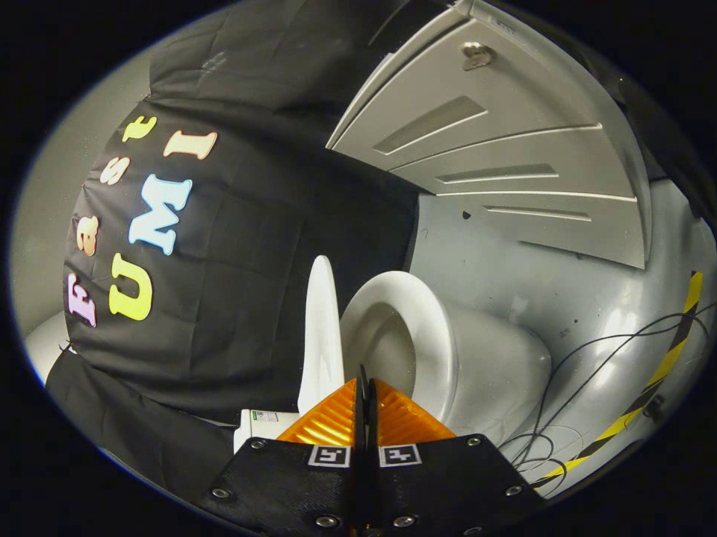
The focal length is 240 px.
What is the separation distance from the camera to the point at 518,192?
292mm

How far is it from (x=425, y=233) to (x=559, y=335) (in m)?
0.831

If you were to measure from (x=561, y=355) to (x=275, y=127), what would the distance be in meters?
1.507

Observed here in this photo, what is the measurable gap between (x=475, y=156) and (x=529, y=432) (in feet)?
2.417

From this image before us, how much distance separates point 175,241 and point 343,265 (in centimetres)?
80.2

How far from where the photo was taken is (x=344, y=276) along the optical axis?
113.8cm

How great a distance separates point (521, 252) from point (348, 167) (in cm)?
92.6

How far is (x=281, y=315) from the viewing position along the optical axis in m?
1.029

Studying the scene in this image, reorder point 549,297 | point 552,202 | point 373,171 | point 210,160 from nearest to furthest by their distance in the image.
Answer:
point 552,202 → point 549,297 → point 210,160 → point 373,171

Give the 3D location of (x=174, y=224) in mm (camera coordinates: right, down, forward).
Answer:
(-816, -231, 847)

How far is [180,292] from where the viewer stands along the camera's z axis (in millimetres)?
862

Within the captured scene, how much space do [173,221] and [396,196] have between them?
3.697 feet

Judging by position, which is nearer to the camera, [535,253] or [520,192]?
[520,192]

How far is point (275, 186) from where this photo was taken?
1.019 meters

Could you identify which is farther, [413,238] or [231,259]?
[413,238]

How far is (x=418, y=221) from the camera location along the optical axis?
124.8cm

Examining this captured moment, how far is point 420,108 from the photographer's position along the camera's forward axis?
187 millimetres

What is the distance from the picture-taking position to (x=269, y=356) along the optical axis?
39.27 inches

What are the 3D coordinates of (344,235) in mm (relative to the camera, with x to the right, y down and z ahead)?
(-65, -180, 1142)

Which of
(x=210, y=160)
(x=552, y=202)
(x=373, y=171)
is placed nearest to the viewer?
(x=552, y=202)

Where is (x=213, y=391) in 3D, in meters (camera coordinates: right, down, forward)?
(-0.704, 0.668, 0.882)

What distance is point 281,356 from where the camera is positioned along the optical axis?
3.342ft

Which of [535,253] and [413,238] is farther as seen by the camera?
[413,238]
